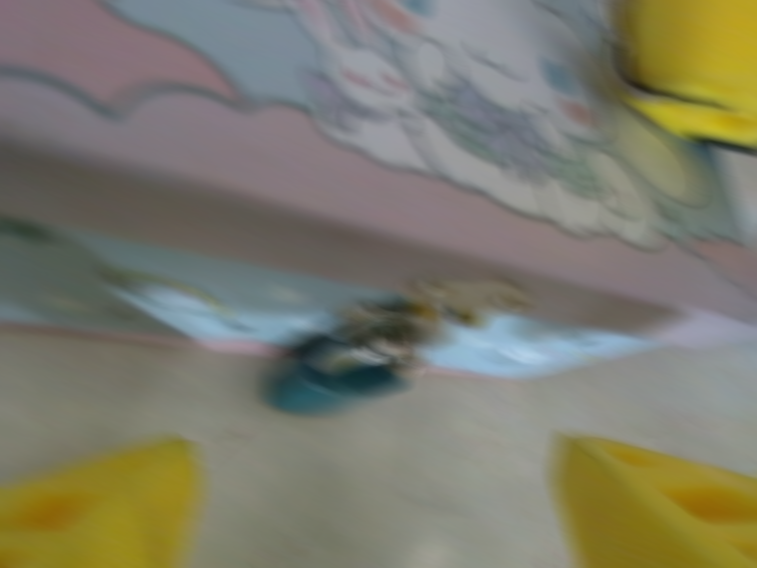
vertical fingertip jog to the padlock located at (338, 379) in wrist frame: Up: 0.011 metres.
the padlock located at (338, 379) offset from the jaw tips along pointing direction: 0.012 metres.
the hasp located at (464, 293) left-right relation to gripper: Right.
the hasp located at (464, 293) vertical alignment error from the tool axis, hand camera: Up: 0.039 metres.
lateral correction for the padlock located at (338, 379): Left: 0.008 metres.
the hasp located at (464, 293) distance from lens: 0.073 metres.
